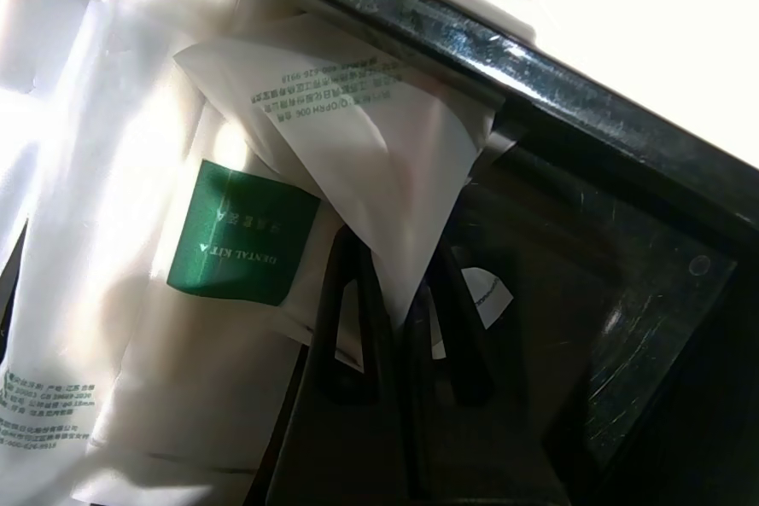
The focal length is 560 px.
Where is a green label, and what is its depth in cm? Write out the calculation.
Location: (252, 213)
Edge pixels: (226, 298), (261, 178)
Apparent size = sqrt((261 - 226)^2 + (298 - 178)^2) = 125 px
Physical size ≈ 2.9 cm
Distance = focal length * physical size / apparent size = 560 * 2.9 / 125 = 13.0 cm
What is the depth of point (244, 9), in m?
0.115
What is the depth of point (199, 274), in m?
0.126
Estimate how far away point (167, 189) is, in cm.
12.6
